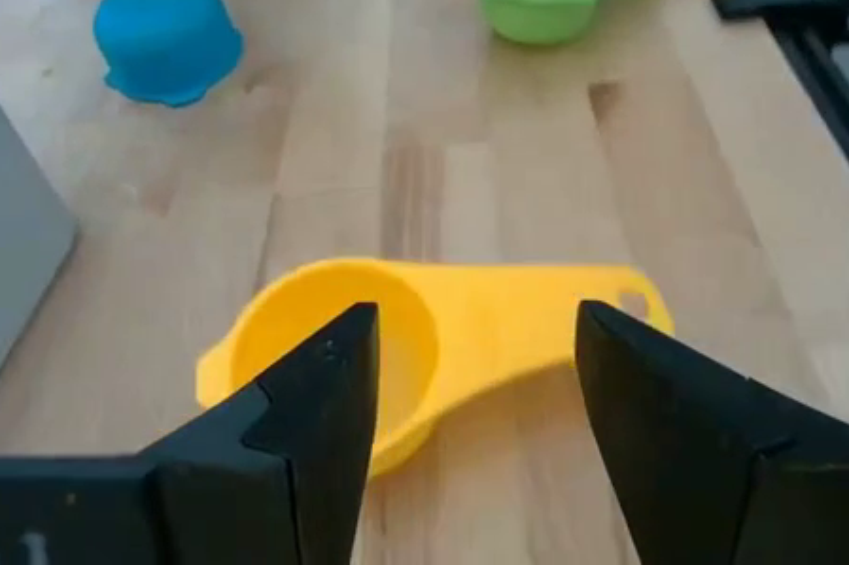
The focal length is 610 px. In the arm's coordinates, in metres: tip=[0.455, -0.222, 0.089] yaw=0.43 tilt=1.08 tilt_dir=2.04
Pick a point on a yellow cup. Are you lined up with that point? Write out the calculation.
Yellow cup: pixel (475, 320)
Where the gripper would land if lowered vertically: (486, 500)
Gap right in the picture ≈ 0.000 m
Gap up in the picture ≈ 0.038 m
Picture right, in the arm's axes = (cos(yaw), sin(yaw)) = (cos(0.43), sin(0.43)) = (0.909, 0.417)
Picture up, in the arm's axes = (-sin(yaw), cos(yaw)) = (-0.417, 0.909)
Move = gap right × picture right + gap up × picture up = 0.000 × (0.909, 0.417) + 0.038 × (-0.417, 0.909) = (-0.016, 0.035) m
Target = tip + move = (0.455, -0.222) + (-0.016, 0.035) = (0.439, -0.187) m
Distance to move = √((-0.016)² + 0.035²) = 0.038 m
Lined up (within 0.02 m)? 0.038 ≥ 0.02, so no
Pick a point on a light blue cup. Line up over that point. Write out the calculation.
Light blue cup: pixel (167, 36)
Where the gripper would land if lowered vertically: (486, 500)
Gap right in the picture ≈ -0.137 m
Gap up in the picture ≈ 0.207 m
Picture right, in the arm's axes = (cos(yaw), sin(yaw)) = (cos(0.43), sin(0.43)) = (0.909, 0.417)
Picture up, in the arm's axes = (-sin(yaw), cos(yaw)) = (-0.417, 0.909)
Move = gap right × picture right + gap up × picture up = -0.137 × (0.909, 0.417) + 0.207 × (-0.417, 0.909) = (-0.211, 0.131) m
Target = tip + move = (0.455, -0.222) + (-0.211, 0.131) = (0.244, -0.091) m
Distance to move = √((-0.211)² + 0.131²) = 0.248 m
Lined up to begin with (within 0.02 m)? 0.248 ≥ 0.02, so no
